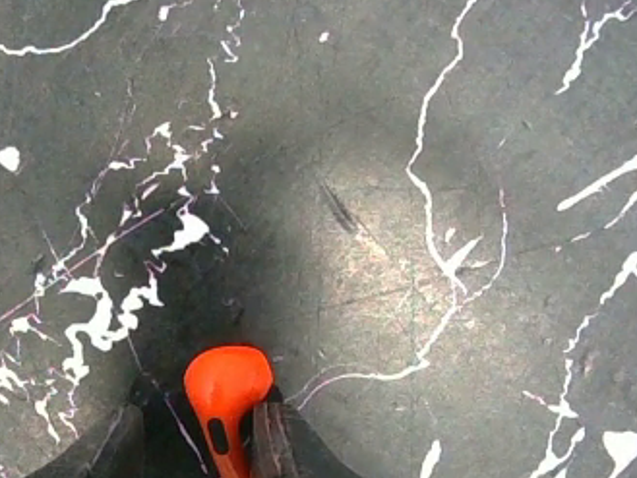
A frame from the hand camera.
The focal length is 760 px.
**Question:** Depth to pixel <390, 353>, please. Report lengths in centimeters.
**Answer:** 15.2 cm, roughly.

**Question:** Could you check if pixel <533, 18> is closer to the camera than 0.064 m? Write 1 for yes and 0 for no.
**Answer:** 0

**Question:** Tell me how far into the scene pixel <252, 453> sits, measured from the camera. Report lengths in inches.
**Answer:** Maybe 5.6 in.

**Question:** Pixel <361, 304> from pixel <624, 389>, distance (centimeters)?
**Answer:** It's about 5.6 cm.

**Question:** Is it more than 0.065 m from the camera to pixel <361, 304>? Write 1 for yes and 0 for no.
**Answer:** 1

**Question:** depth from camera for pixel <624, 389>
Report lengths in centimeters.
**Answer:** I'd say 15.7 cm.

